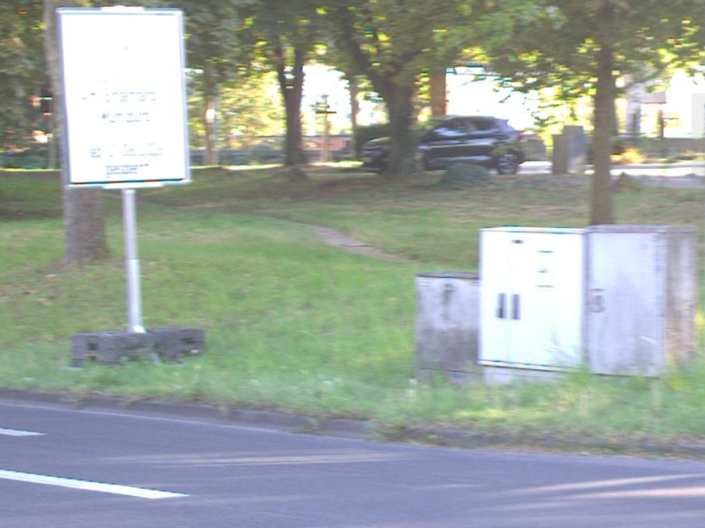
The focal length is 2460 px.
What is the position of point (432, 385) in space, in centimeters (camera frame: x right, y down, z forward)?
(63, 95, 1930)

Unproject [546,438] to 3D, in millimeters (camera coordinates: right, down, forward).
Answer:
(1316, 1181, 16660)

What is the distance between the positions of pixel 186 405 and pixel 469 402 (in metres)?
3.00

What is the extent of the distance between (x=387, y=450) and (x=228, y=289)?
430 inches

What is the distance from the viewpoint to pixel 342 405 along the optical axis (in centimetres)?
1835

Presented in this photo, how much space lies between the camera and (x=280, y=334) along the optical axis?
23531mm

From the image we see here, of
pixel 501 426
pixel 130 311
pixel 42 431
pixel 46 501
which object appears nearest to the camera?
pixel 46 501

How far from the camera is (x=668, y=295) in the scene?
18.0m

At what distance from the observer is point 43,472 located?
15.2m

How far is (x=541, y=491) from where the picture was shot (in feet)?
46.3

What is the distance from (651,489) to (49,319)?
13478 mm

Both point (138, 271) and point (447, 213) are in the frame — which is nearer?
point (138, 271)

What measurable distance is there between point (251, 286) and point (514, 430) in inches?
413

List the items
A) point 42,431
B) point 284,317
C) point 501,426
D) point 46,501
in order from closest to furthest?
point 46,501
point 501,426
point 42,431
point 284,317

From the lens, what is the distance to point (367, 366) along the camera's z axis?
2082 centimetres

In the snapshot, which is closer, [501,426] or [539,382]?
[501,426]

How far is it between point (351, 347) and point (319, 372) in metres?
1.39

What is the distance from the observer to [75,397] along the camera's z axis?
21.0 m

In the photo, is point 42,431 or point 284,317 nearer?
point 42,431

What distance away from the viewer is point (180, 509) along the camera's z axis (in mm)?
13283

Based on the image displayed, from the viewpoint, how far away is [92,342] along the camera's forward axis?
24.9m

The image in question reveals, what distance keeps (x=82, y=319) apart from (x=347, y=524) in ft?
47.4

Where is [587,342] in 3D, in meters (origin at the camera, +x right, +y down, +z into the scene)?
(1.79, 0.59, 18.67)
